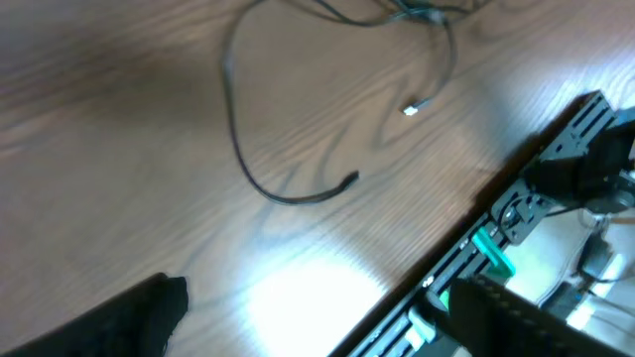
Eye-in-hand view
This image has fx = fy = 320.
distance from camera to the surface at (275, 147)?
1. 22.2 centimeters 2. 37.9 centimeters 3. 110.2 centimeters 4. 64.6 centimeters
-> 2. 37.9 centimeters
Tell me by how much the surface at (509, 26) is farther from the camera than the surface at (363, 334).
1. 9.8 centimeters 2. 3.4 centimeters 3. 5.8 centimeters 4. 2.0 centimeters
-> 1. 9.8 centimeters
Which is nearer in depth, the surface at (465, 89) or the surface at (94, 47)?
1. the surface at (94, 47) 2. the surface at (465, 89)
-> 1. the surface at (94, 47)
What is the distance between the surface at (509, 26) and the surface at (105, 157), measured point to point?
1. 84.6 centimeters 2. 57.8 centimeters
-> 2. 57.8 centimeters
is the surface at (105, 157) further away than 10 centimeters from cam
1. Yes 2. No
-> 1. Yes
